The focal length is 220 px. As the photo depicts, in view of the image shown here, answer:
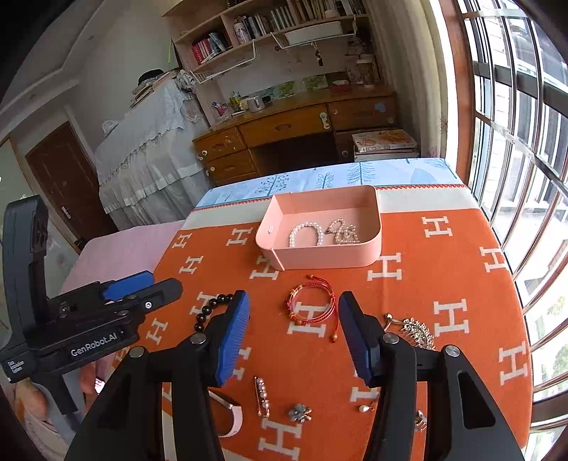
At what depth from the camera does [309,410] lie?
17.5 cm

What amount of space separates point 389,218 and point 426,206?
75 millimetres

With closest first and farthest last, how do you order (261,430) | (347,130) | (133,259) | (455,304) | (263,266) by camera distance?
(261,430) < (455,304) < (263,266) < (133,259) < (347,130)

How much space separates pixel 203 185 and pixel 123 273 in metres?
0.864

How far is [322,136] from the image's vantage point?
44.60 inches

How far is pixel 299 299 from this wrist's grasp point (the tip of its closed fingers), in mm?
153

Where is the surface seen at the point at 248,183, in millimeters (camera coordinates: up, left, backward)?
(164, 121, -565)

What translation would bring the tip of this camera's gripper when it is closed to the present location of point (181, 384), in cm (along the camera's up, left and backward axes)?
(-0.7, 3.5, 7.9)

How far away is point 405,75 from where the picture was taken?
0.599 metres

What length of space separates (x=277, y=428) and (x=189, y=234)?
44.2 cm

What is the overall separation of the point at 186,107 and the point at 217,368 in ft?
5.276

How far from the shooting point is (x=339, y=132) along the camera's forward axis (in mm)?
967

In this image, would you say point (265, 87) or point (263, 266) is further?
point (265, 87)

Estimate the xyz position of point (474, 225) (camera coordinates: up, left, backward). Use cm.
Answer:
(3.0, -28.6, -25.4)

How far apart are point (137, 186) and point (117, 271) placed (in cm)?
95.3

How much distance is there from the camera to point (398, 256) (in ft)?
0.893

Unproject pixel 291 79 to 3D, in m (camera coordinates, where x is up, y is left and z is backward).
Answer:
(1.158, 0.012, -1.213)

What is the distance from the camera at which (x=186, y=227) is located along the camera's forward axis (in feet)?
1.655

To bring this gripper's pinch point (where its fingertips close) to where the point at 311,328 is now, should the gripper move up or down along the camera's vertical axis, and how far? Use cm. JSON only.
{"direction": "down", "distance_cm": 6.3}

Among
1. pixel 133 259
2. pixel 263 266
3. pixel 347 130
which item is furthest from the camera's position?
pixel 347 130

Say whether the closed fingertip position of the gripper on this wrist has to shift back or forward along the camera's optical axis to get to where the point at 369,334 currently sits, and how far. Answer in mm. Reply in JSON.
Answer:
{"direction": "back", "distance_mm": 51}

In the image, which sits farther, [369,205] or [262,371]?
[369,205]

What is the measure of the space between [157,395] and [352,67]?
1.507 m

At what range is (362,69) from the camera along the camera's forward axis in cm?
84.2

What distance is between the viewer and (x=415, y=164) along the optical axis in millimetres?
410

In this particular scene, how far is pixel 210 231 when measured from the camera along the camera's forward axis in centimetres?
45.7

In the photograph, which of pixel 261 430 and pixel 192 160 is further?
pixel 192 160
